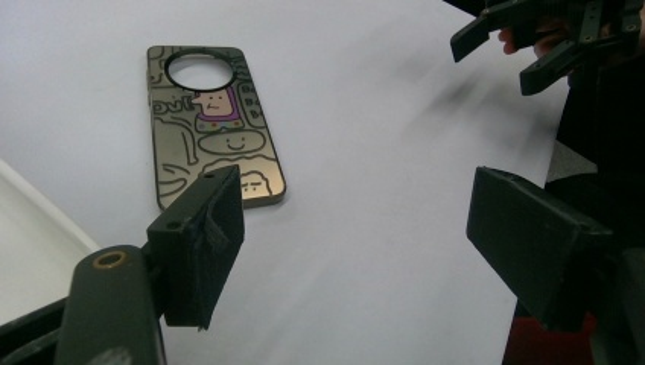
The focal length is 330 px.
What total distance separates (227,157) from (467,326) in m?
0.188

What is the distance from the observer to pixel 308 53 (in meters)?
0.338

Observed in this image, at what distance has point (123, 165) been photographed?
212 millimetres

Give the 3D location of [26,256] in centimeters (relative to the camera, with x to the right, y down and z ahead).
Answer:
(-15.0, 3.7, 16.6)

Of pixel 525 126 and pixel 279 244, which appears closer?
pixel 279 244

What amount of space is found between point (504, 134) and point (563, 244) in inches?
11.92

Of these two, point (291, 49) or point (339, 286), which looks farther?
point (291, 49)

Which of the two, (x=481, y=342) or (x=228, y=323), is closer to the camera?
(x=228, y=323)

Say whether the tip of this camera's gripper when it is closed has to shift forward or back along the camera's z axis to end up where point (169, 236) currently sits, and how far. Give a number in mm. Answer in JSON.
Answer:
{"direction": "back", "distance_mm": 46}

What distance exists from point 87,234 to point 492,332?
245mm

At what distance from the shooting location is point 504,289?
0.740 ft

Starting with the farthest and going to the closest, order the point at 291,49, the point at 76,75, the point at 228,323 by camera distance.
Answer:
the point at 291,49
the point at 76,75
the point at 228,323

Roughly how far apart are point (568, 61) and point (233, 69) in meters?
0.256

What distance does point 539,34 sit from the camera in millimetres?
309

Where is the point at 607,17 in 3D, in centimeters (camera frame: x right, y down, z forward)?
(21.7, -12.6, 24.9)

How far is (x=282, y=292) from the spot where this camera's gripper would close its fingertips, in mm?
103

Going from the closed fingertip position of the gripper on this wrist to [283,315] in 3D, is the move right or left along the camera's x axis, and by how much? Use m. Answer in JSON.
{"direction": "left", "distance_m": 0.031}

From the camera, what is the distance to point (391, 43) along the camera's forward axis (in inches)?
15.39

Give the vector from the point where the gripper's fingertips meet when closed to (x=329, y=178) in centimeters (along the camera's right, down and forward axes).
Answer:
(-0.5, -0.5, 13.5)

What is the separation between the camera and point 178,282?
0.069 meters

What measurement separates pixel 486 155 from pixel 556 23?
13.4cm

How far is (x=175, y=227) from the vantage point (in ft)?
0.225

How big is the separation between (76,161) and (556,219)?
0.810 ft

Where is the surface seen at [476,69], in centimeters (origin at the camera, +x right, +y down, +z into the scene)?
(18.8, -13.9, 40.0)

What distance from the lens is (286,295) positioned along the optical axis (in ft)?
0.617

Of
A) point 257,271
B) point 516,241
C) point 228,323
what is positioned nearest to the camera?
point 516,241

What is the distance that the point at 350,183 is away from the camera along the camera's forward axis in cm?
24.9
